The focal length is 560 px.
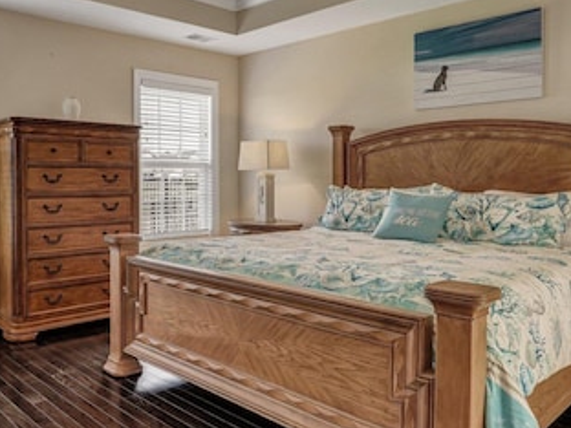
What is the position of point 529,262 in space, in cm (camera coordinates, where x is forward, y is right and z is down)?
(280, 111, 22)

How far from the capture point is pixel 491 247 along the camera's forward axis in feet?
10.9

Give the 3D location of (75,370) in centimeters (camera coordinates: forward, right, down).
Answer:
(327, -127, 94)

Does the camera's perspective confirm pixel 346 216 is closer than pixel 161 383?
No

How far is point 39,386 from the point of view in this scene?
2.99 meters

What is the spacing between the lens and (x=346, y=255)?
116 inches

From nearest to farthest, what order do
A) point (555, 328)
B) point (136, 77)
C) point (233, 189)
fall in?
point (555, 328) → point (136, 77) → point (233, 189)

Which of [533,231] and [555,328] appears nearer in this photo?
[555,328]

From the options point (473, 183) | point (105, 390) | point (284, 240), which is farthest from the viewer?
point (473, 183)

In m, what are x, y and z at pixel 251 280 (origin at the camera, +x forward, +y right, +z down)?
(2.58, -0.17, 0.30)

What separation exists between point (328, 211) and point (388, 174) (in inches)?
24.6

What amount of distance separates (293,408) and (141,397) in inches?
37.8

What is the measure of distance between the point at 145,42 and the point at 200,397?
134 inches

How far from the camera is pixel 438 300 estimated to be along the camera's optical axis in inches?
73.5

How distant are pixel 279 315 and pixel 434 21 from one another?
2989 millimetres

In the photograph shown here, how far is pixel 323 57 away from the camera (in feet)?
16.9

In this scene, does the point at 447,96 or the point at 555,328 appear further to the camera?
the point at 447,96

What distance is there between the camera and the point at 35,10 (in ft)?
13.2

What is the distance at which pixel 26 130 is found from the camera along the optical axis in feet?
12.2

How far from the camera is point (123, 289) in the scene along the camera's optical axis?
10.6ft

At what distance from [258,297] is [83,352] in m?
1.72

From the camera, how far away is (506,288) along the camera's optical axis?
2240 millimetres

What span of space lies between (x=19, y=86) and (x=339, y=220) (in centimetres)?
270
